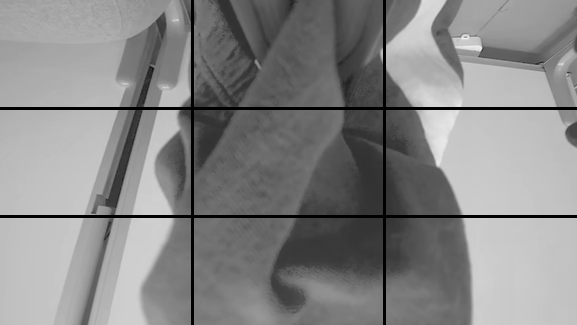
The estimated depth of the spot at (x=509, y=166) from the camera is 66.2 cm.
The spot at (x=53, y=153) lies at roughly 59.9 cm from the camera.
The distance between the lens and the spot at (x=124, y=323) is 51.6 cm.
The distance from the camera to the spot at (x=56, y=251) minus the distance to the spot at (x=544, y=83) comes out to -21.0 cm.
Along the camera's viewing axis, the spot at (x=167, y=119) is 63.9 cm out.
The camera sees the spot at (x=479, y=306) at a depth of 55.8 cm.
